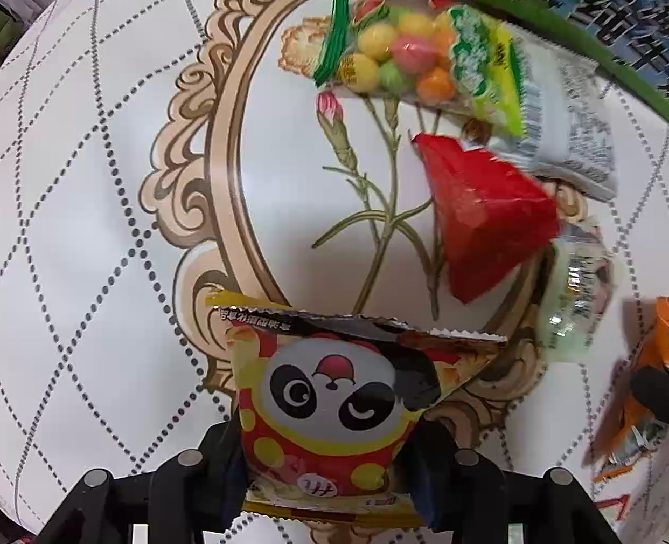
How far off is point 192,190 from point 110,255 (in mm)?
58

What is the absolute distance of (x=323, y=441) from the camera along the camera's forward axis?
0.073 meters

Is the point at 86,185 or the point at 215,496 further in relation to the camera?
the point at 86,185

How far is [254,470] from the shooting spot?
76 mm

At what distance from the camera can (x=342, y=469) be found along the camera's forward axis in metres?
0.074

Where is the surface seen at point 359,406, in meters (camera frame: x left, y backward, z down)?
(-0.006, -0.071, 0.030)

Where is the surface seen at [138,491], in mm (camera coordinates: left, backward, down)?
(47, -56, 51)

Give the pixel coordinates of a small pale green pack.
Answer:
(574, 298)

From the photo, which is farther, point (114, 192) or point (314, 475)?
point (114, 192)

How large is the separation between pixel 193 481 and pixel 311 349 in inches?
1.68

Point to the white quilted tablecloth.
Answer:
(54, 244)

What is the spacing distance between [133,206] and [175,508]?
0.153 metres

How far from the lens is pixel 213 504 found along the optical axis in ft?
0.185

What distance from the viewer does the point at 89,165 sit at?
0.494 ft

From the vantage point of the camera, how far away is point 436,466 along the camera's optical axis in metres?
0.067

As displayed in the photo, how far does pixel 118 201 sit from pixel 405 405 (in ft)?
0.565

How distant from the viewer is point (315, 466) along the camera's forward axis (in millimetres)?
74

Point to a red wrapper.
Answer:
(485, 222)

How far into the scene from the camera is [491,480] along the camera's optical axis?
0.057 metres
